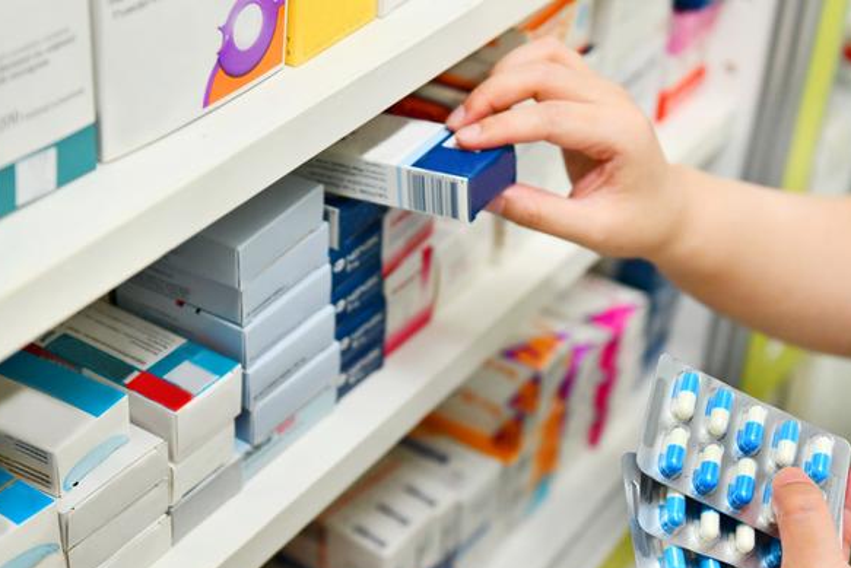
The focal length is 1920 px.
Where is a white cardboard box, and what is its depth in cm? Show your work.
Location: (225, 329)
Endpoints: (120, 305), (329, 302)
Apparent size = √((329 - 120)² + (305 - 302)²) = 209 px
Real size ≈ 9.3 cm
Depth = focal length · real size / apparent size = 1920 · 9.3 / 209 = 85.4 cm
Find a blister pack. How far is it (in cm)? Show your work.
Location: (733, 446)
Endpoints: (647, 413), (845, 489)
Apparent size = √((845 - 647)² + (489 - 413)²) = 212 px
Real size ≈ 9.2 cm
Depth = focal length · real size / apparent size = 1920 · 9.2 / 212 = 83.3 cm
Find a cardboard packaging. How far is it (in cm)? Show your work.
Location: (412, 170)
Endpoints: (304, 164), (514, 178)
Apparent size = √((514 - 304)² + (178 - 164)²) = 210 px
Real size ≈ 9.4 cm
Depth = focal length · real size / apparent size = 1920 · 9.4 / 210 = 85.9 cm
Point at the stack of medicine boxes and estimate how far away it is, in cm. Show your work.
Location: (257, 308)
Endpoints: (237, 209), (289, 440)
Apparent size = √((289 - 237)² + (440 - 209)²) = 237 px
Real size ≈ 10.5 cm
Depth = focal length · real size / apparent size = 1920 · 10.5 / 237 = 85.1 cm
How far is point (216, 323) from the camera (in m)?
0.844
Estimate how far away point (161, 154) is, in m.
0.749
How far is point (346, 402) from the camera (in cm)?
94.6
